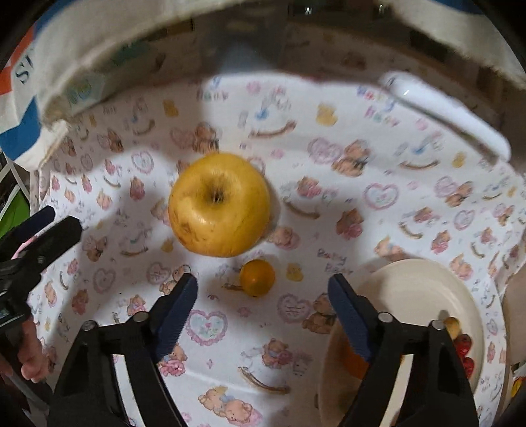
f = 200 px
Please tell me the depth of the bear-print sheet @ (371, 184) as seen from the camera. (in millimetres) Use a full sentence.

The depth of the bear-print sheet @ (371, 184) is 164 millimetres.

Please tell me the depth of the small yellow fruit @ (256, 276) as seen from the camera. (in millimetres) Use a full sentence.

The depth of the small yellow fruit @ (256, 276) is 153 millimetres.

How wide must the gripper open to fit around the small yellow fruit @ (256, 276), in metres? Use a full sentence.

The physical width of the small yellow fruit @ (256, 276) comes out to 0.028 metres.

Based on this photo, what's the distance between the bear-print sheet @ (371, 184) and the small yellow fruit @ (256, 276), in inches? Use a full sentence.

The Euclidean distance from the bear-print sheet @ (371, 184) to the small yellow fruit @ (256, 276) measures 5.1 inches.

